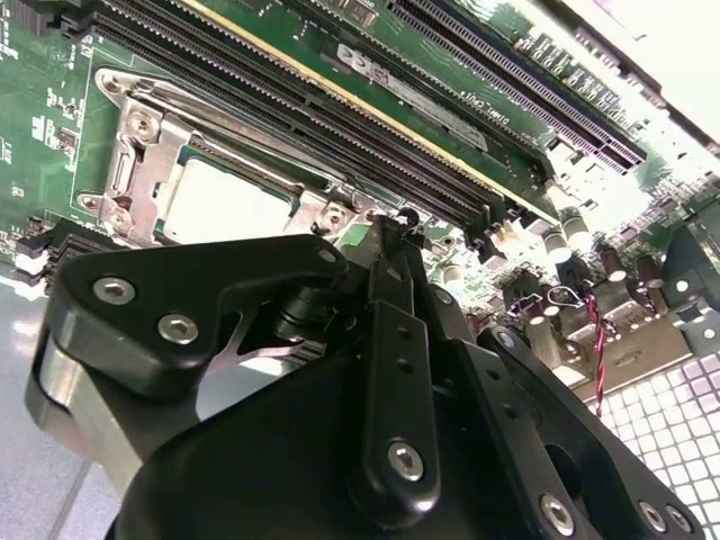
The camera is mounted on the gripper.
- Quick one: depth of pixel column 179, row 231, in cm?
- 17 cm.
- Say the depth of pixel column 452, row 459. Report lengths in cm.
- 8 cm.
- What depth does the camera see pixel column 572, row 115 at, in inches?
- 5 in.
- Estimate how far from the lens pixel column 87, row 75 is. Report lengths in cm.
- 13 cm.
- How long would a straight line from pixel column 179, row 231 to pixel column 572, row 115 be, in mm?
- 138 mm.
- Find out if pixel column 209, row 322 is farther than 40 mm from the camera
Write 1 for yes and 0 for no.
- 1
